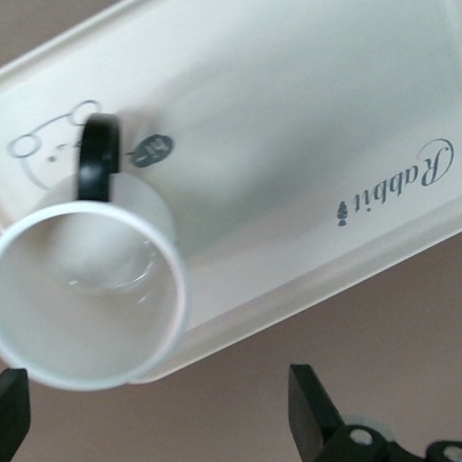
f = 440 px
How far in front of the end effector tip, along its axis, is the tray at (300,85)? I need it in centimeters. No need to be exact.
~11 cm
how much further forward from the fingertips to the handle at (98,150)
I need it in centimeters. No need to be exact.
~4 cm
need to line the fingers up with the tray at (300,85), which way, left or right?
Right
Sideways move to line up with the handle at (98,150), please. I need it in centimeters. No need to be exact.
Left 3 cm
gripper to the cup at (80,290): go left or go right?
Left
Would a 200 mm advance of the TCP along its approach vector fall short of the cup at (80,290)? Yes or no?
No
